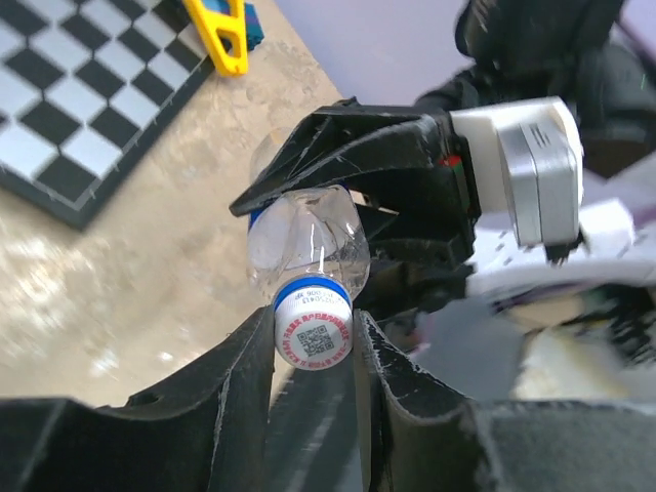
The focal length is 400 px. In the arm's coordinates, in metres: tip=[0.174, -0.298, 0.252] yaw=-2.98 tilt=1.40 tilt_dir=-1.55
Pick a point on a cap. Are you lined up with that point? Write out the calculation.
Cap: at (313, 304)
Going straight down, the gripper lands at: (312, 315)
Offset right in the picture ≈ -0.010 m
Offset up in the picture ≈ -0.002 m
Picture right, in the arm's axes = (cos(yaw), sin(yaw)) = (cos(-2.98), sin(-2.98)) = (-0.987, -0.161)
Picture up, in the arm's axes = (-sin(yaw), cos(yaw)) = (0.161, -0.987)
Move = offset right × picture right + offset up × picture up = -0.010 × (-0.987, -0.161) + (-0.002) × (0.161, -0.987) = (0.010, 0.004) m
Goal = tip + move = (0.174, -0.298) + (0.010, 0.004) = (0.184, -0.294) m
Distance to move = √(0.010² + 0.004²) = 0.011 m
Lined up (within 0.02 m)? 0.011 < 0.02, so yes
